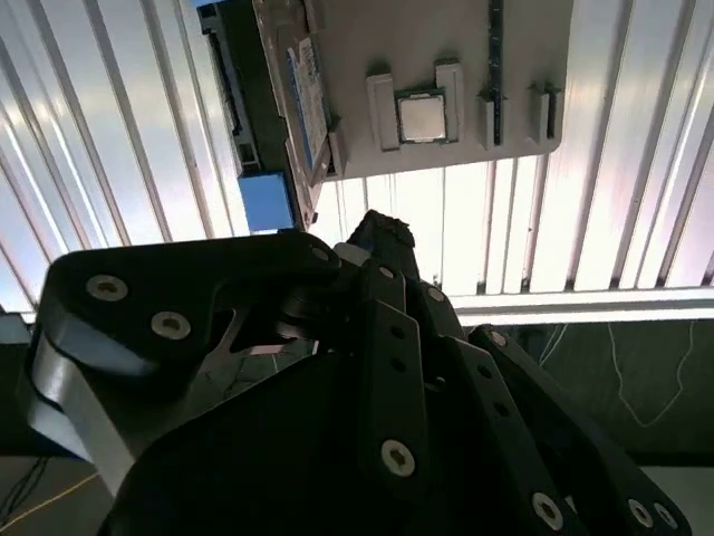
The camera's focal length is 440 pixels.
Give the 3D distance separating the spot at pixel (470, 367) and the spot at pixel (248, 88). 14.1 centimeters
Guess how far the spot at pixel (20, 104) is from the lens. 33.8 centimeters
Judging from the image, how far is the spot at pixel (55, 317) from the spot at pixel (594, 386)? 180.8 centimeters
